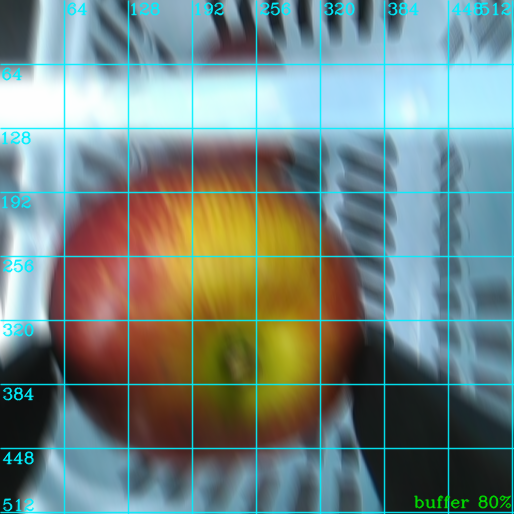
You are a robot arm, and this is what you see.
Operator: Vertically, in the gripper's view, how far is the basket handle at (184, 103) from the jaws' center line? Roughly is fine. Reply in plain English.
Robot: Nudge it 59 mm up.
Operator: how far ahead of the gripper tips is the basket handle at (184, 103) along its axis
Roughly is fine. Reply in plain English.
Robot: 9 mm or so.
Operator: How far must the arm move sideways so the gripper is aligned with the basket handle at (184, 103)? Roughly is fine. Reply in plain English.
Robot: That's 4 mm to the left.
